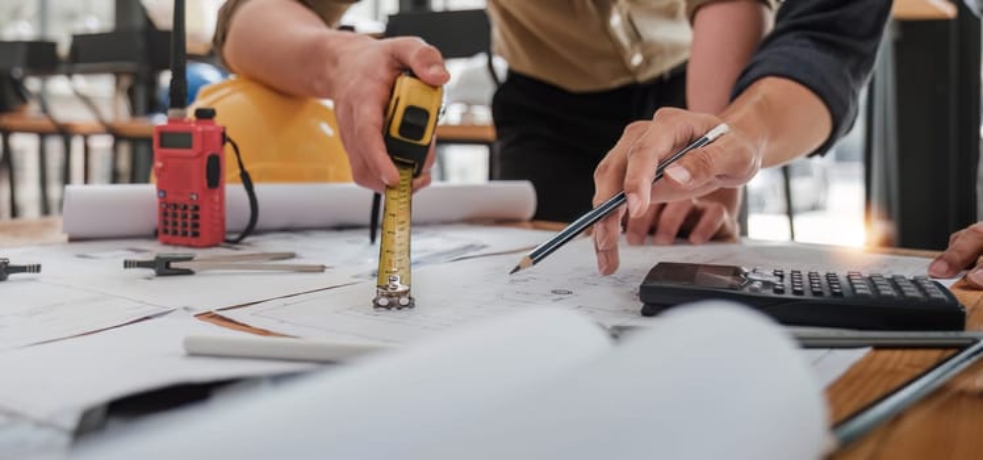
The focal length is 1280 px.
Taking its longest dimension, the black calculator at (810, 296) measures about 19 cm.
Measured end to end, the yellow tape measure at (398, 199) is approximately 16 cm.
The distance from the yellow tape measure at (398, 199) to the yellow hard hat at (276, 133) is 49 cm.
The black calculator at (810, 296) appears at a camera distance of 74 cm.
